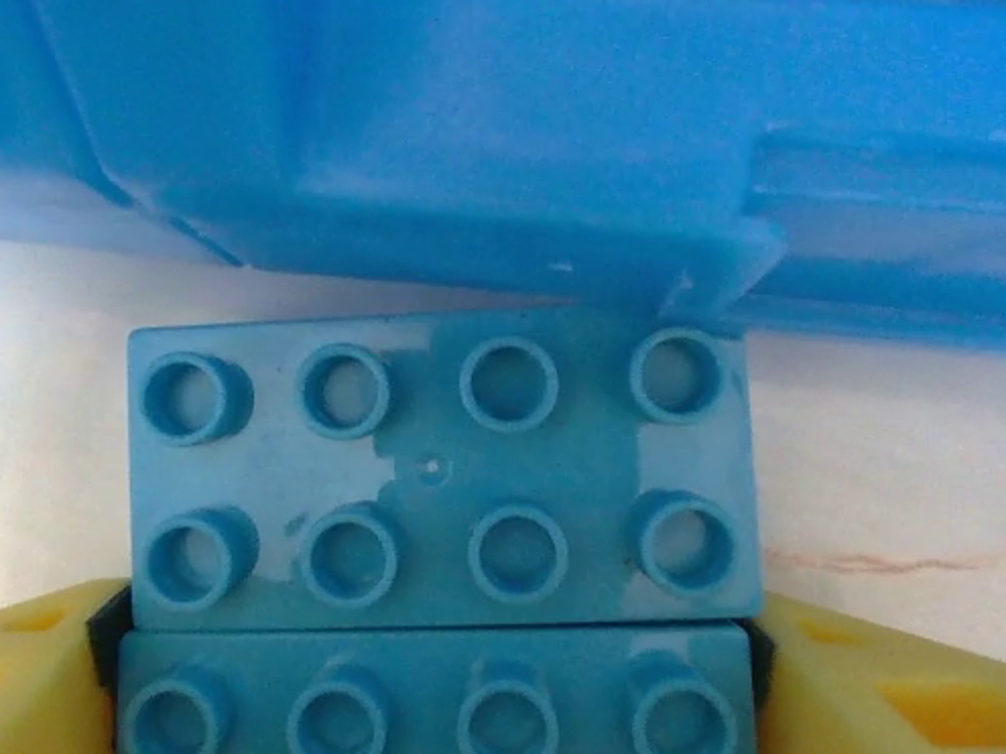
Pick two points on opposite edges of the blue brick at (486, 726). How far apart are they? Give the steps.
Real size: about 6.1 cm
Endpoints: (120, 726), (752, 726)
Apparent size = 752 - 120 = 632 px
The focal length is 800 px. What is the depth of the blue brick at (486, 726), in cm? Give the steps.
Distance = focal length * real size / apparent size = 800 * 6.1 / 632 = 7.7 cm
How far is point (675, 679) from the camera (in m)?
0.073
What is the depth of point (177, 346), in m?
0.084
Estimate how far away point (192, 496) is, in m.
0.082
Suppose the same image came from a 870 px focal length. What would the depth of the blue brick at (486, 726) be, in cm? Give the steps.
Distance = focal length * real size / apparent size = 870 * 6.1 / 632 = 8.4 cm
